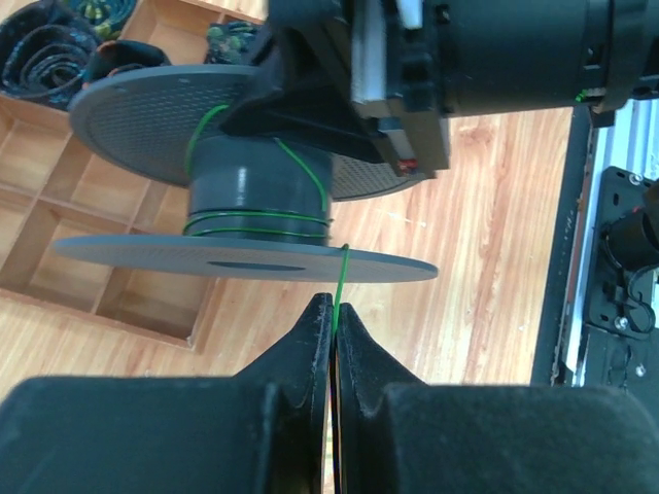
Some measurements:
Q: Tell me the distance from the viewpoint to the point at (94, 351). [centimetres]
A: 40.0
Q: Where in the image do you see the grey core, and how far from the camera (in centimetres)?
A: (246, 180), 21.2cm
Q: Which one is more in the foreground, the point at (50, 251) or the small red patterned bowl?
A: Not found.
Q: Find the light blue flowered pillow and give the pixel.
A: No light blue flowered pillow in view.
